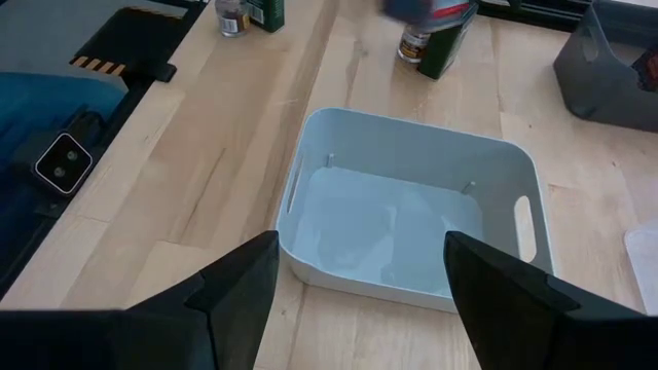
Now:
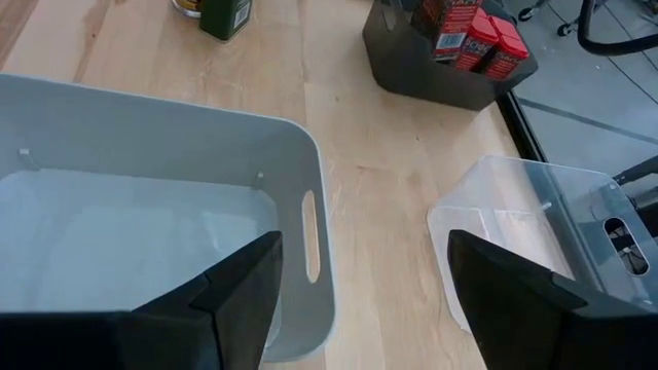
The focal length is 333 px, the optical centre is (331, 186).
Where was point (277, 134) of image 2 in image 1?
[498, 152]
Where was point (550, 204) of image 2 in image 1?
out of view
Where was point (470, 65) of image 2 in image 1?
out of view
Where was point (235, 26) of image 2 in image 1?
[445, 68]
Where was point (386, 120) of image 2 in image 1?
[578, 145]
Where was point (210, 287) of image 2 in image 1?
on the gripper
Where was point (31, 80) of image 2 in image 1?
[359, 114]
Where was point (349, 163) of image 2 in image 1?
[541, 181]
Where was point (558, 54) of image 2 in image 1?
out of view
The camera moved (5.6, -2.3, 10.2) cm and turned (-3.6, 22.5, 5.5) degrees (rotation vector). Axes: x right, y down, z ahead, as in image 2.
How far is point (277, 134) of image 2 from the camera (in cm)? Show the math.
In image 1: (498, 152)
Lens distortion: small
With the camera's turn undone = (498, 152) rotated by (3.6, -22.5, -5.5) degrees = (352, 127)
Disparity in x = 352 - 277 = 75 px
Pixels from centre = 352 - 331 = 21 px
Depth = (focal length · move right - pixels from centre · move ahead) / disparity = (333 · 5.6 - 21 · 10.2) / 75 = (1864.8 - 214.2) / 75 = 1650.6 / 75 = 22.0 cm
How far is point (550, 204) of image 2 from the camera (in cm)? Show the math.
In image 1: out of view, so can't triangulate
Depth by eye ≈ 37.6 cm
